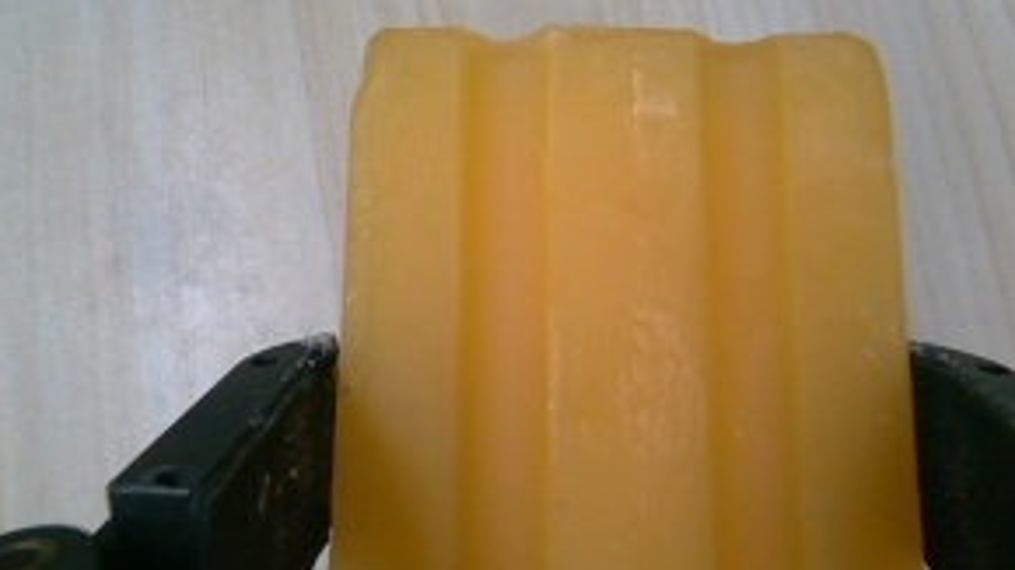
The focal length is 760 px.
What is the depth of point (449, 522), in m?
0.080
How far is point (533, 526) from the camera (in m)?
0.079
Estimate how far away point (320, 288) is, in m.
0.181
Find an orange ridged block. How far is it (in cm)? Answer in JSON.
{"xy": [628, 526], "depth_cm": 7.9}
